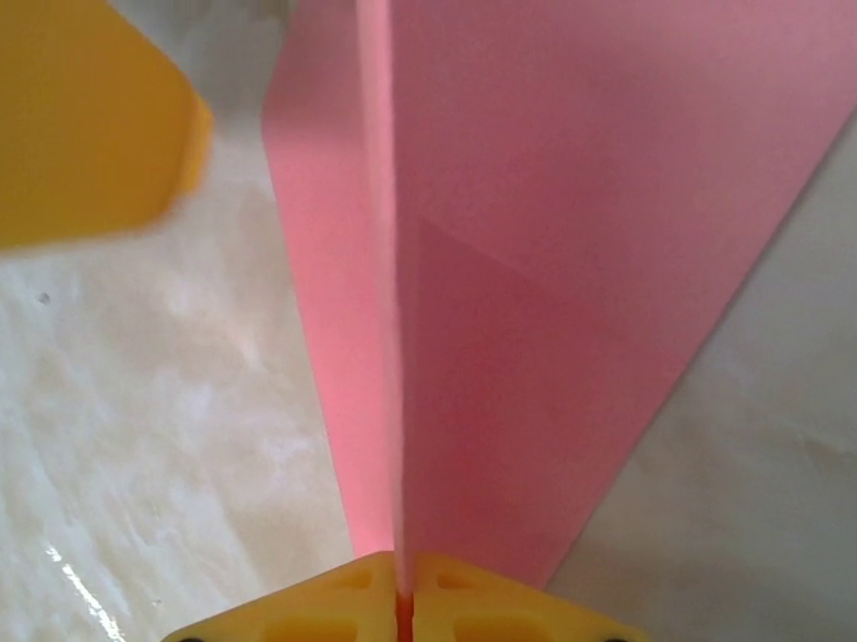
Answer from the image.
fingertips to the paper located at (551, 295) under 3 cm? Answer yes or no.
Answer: no
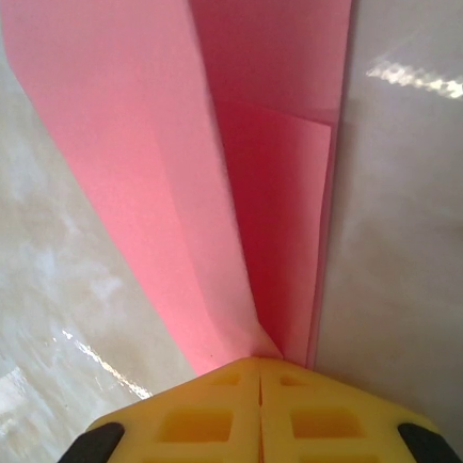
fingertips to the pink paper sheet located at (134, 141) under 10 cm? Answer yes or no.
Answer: yes
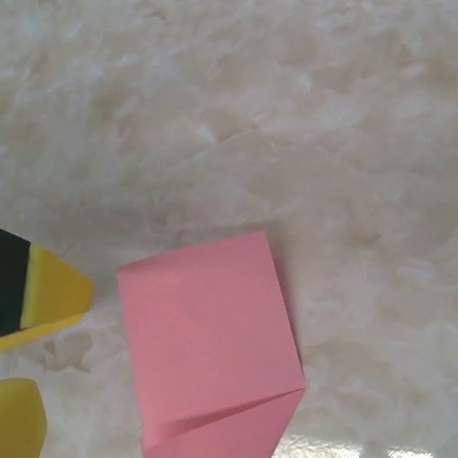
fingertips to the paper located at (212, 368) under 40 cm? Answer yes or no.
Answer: yes
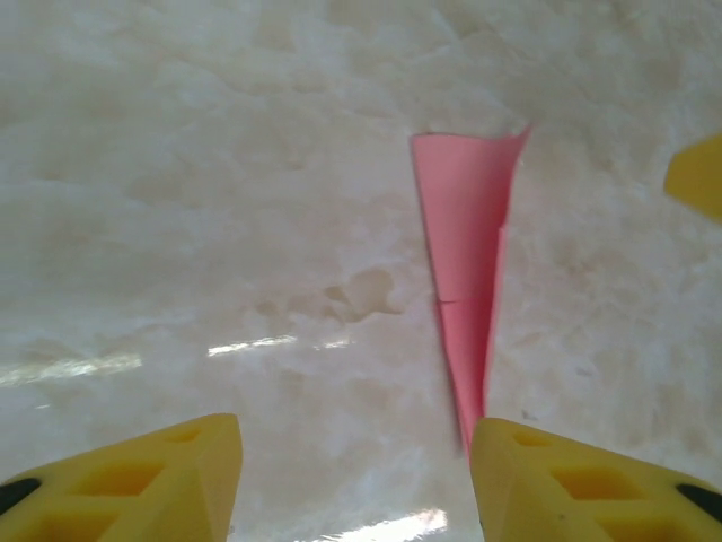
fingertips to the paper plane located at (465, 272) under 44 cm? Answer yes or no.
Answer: yes
